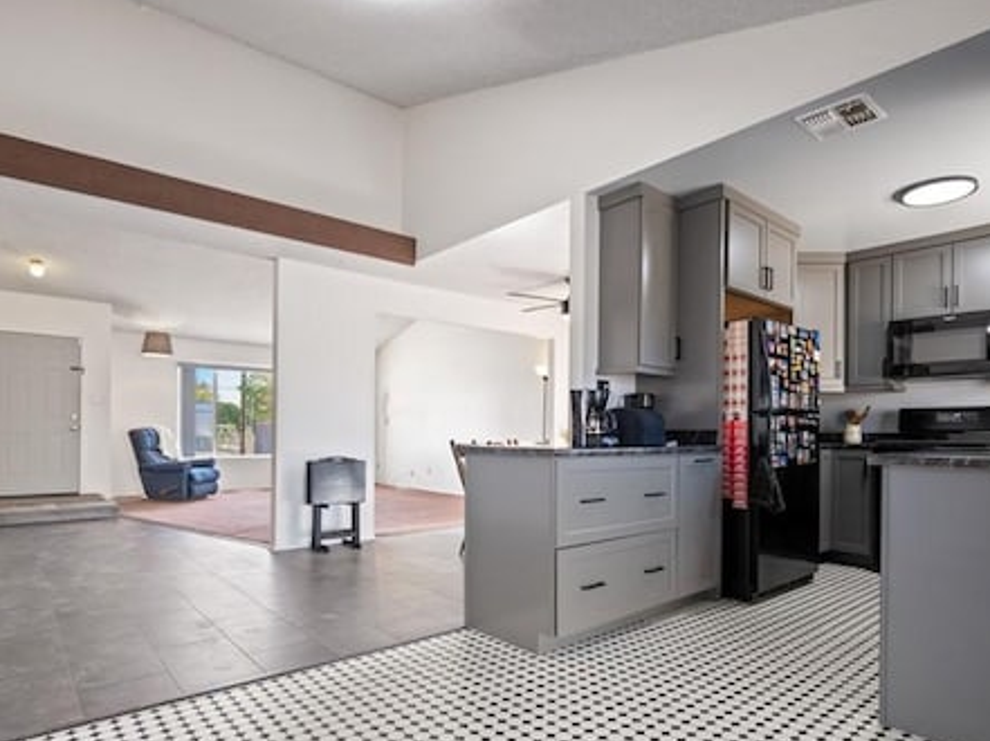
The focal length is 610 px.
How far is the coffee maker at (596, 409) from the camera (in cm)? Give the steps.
Endpoints: (600, 378), (600, 447)
Real size ≈ 38.5 cm
Size in the image = 447 - 378 = 69 px
Distance = focal length × real size / size in the image = 610 × 38.5 / 69 = 340.4 cm
